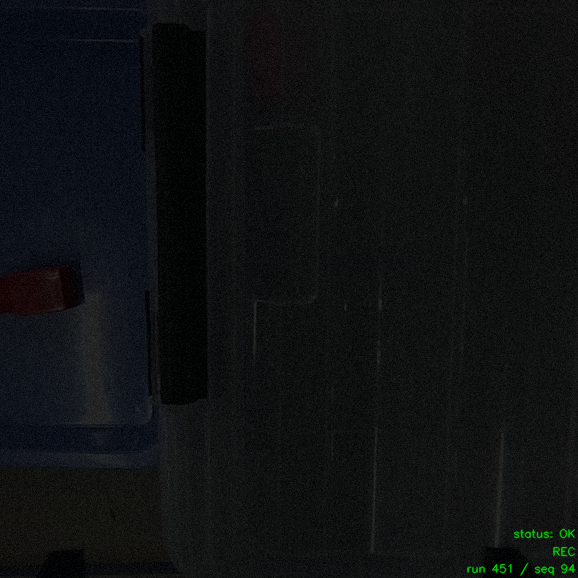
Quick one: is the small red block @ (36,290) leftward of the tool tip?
Yes.
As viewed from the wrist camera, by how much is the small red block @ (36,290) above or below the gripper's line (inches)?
1.8 up
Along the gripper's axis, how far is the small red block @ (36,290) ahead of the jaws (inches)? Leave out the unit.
12.0
